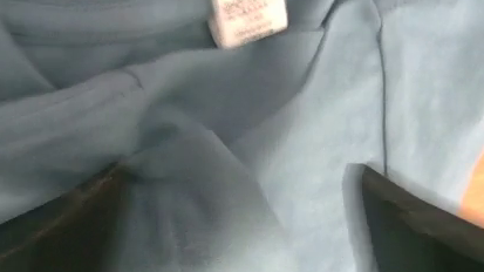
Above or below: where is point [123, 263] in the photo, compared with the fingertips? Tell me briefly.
In the photo, point [123, 263] is below the fingertips.
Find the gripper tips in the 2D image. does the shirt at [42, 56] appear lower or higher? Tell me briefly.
In the 2D image, the shirt at [42, 56] appears higher than the gripper tips.
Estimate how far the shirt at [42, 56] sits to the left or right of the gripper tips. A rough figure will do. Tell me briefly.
That's 5 cm to the left.
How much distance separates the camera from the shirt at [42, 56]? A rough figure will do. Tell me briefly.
Close to 13 cm.
